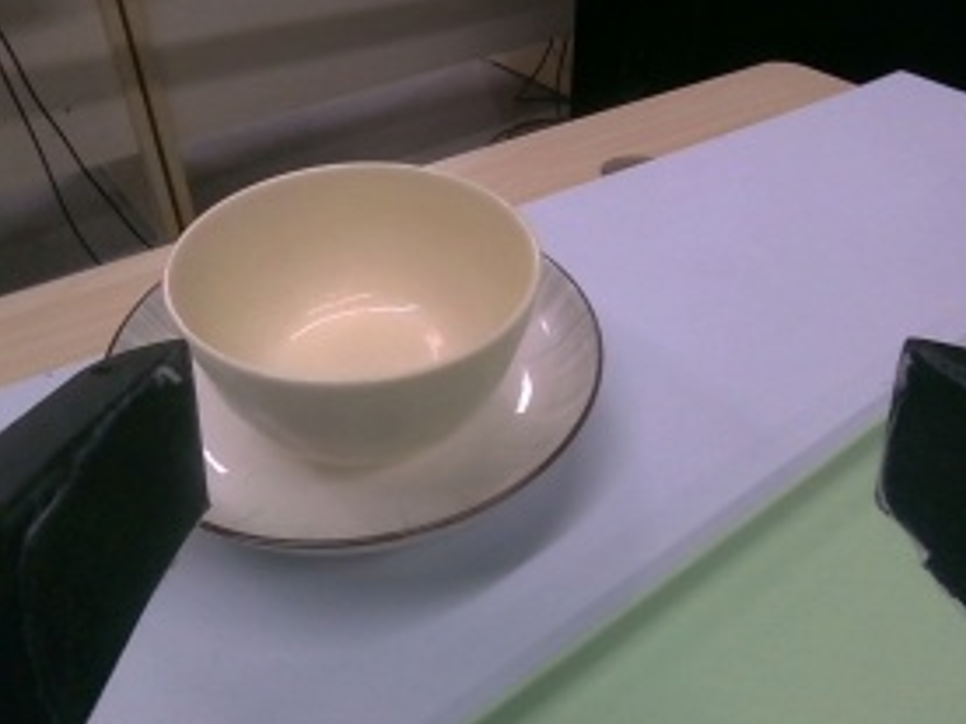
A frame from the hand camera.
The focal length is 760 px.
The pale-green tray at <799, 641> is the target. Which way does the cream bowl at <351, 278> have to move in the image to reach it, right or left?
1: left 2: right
2
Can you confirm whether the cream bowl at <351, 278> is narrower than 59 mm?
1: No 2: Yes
1
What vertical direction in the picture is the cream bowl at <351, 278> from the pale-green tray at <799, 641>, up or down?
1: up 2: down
1
